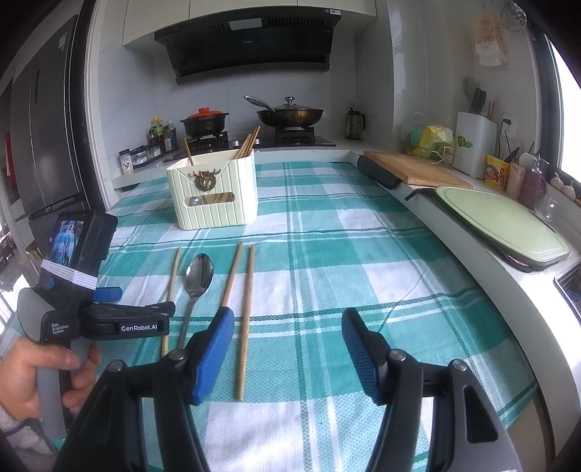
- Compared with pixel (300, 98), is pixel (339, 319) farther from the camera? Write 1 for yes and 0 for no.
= 0
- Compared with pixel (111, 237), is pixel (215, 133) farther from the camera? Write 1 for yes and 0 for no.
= 1
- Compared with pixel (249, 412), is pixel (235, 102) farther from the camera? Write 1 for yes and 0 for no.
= 1
